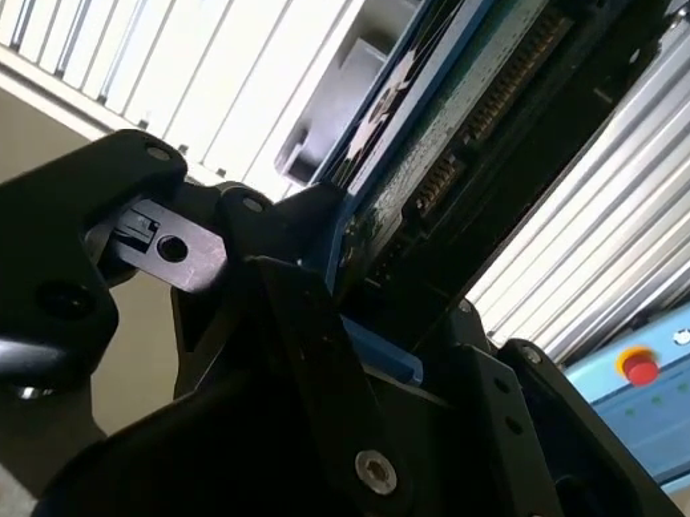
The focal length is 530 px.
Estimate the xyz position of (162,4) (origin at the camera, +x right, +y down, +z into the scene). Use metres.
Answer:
(-0.149, -0.208, 0.421)

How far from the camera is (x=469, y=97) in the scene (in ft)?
0.380

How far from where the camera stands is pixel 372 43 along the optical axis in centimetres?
42.1

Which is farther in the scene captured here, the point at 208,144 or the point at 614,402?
the point at 614,402

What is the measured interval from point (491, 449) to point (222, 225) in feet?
0.217

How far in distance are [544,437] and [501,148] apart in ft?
0.200

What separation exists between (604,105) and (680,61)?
39.9 cm

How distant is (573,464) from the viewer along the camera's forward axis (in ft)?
0.337

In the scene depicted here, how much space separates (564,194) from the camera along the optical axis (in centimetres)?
47.4

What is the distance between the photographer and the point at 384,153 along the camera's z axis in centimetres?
13.9

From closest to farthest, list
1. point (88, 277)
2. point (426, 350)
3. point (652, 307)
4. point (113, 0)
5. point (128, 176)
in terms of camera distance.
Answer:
point (88, 277) < point (128, 176) < point (426, 350) < point (113, 0) < point (652, 307)

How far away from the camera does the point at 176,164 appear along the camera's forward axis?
110 millimetres

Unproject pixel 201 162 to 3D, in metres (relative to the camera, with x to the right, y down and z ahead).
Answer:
(-0.133, -0.089, 0.486)

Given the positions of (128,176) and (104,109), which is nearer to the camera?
(128,176)

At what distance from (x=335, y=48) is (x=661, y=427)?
0.505 meters

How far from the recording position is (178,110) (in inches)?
18.26

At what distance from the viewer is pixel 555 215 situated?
48.5 centimetres

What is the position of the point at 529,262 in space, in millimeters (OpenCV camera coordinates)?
(178, 4, 510)

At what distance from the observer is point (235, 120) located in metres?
0.463

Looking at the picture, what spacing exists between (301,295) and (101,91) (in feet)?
1.480

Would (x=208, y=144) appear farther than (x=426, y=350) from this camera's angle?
Yes

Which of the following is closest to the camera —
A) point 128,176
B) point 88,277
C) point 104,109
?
point 88,277

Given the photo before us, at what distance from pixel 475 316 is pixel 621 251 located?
0.431 metres
